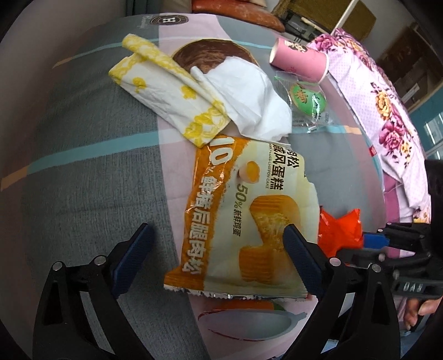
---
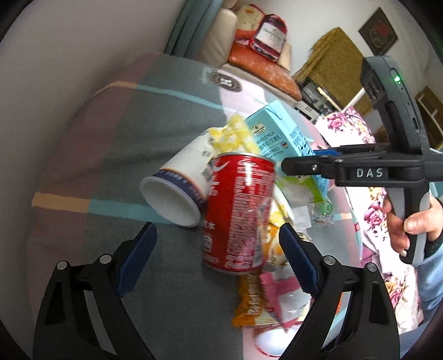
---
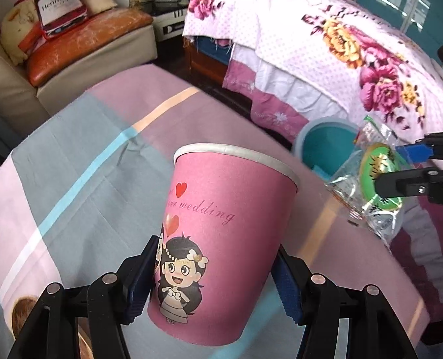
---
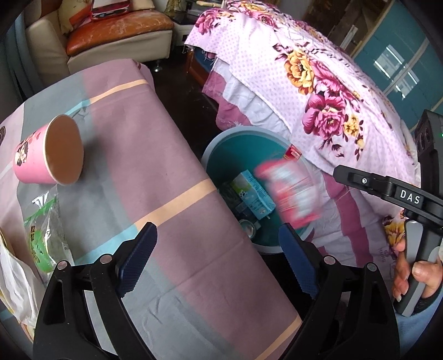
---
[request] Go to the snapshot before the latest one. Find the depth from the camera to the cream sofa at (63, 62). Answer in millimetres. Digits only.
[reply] 536
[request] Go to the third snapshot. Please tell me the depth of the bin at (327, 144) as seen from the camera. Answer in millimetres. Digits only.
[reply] 361
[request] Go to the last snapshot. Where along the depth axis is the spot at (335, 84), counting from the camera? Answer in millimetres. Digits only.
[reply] 271
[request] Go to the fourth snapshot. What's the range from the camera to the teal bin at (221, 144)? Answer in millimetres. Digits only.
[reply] 298
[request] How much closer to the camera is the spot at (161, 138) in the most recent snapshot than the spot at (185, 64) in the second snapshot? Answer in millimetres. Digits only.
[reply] 139
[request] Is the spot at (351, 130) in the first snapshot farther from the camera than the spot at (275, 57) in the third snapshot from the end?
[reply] no
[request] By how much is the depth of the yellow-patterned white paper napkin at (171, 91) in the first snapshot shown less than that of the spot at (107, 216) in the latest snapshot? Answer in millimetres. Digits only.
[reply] 22
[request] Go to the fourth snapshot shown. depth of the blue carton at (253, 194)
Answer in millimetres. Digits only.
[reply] 402
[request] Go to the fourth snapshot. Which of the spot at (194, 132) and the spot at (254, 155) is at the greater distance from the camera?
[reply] spot at (194, 132)
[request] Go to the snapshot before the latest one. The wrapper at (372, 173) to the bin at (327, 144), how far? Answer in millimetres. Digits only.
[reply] 273
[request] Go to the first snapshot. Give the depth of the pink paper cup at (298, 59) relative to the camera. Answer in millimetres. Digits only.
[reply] 185
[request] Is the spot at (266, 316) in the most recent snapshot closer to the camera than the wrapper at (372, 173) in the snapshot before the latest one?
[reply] no
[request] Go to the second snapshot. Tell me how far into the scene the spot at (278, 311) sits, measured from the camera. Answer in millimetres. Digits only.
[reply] 109
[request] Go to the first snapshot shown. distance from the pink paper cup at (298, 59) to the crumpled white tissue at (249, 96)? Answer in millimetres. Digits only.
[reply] 141
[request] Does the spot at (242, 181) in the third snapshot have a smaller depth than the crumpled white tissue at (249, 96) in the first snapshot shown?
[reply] yes
